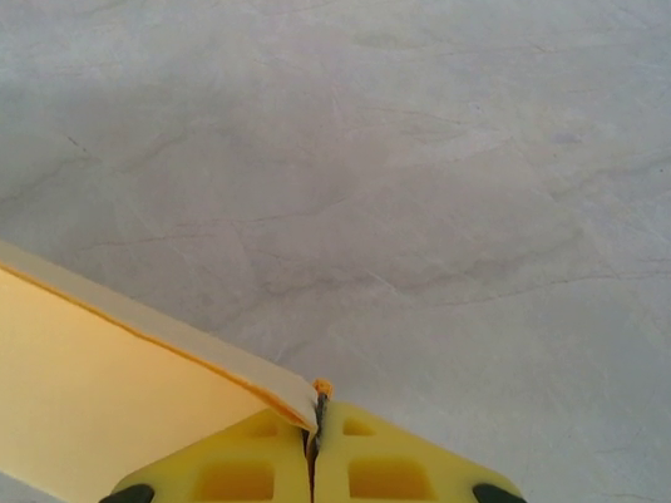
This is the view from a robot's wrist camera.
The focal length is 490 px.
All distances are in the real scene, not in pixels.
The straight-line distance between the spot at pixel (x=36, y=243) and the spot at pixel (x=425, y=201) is 210 millimeters.
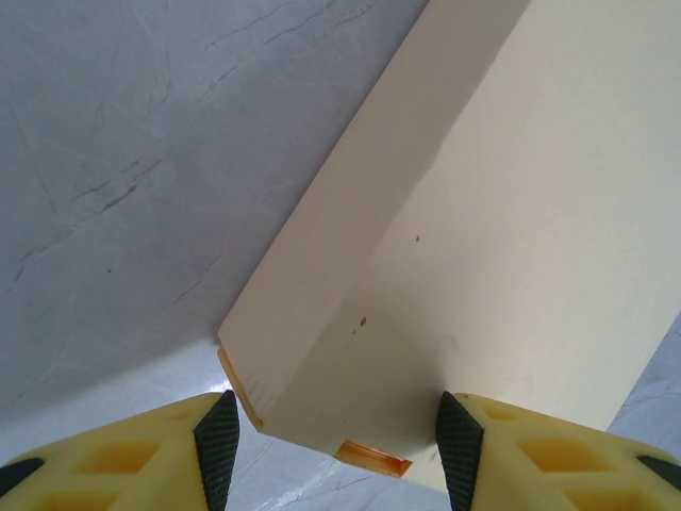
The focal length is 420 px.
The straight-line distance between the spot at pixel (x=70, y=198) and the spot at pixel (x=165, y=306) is 32 millimeters.
